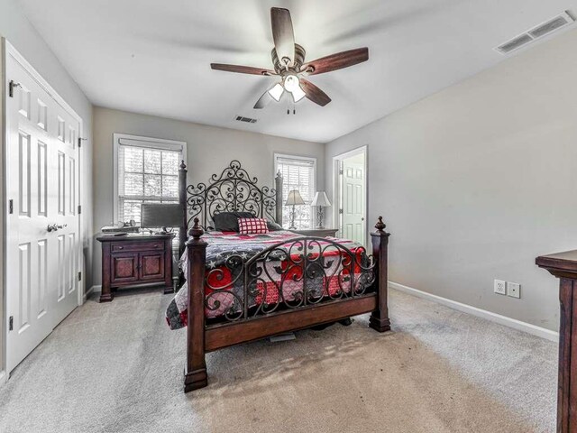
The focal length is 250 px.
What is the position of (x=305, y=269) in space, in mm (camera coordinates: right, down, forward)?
(133, 420, 2020)

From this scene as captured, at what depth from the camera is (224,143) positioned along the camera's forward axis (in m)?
4.34

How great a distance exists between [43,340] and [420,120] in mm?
4588

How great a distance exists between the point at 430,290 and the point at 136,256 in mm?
3766

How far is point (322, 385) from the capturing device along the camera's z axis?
1604 mm

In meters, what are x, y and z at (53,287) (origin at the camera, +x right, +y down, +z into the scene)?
(-2.17, 0.65, 2.34)

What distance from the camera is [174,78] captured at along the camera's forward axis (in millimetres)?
2828

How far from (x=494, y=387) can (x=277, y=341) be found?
1.49 m

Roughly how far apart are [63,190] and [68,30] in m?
1.43

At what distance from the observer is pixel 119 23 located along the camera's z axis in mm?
2037

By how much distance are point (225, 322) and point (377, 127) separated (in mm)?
3611

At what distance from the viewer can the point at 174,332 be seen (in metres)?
2.35

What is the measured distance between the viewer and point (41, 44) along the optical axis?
2150 millimetres

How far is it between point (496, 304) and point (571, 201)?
1132mm

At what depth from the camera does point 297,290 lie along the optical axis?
2.01 meters

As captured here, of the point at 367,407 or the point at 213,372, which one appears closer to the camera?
the point at 367,407

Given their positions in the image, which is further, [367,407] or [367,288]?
[367,288]

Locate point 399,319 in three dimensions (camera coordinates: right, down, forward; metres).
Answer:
(1.14, 1.06, 2.59)

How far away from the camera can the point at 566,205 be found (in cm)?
213

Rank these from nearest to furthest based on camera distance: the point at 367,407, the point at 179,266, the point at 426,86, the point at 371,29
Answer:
the point at 367,407 < the point at 371,29 < the point at 426,86 < the point at 179,266

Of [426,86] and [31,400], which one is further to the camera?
[426,86]

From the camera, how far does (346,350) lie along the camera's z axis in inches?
79.0

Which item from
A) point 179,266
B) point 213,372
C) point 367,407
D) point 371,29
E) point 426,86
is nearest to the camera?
point 367,407
